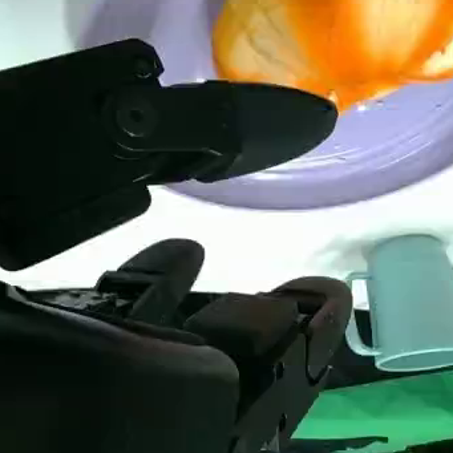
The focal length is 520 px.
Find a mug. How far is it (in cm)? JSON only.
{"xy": [423, 331], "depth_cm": 38.9}
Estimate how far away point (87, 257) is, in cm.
42.7
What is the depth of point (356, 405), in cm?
85.7
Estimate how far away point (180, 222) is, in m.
0.377
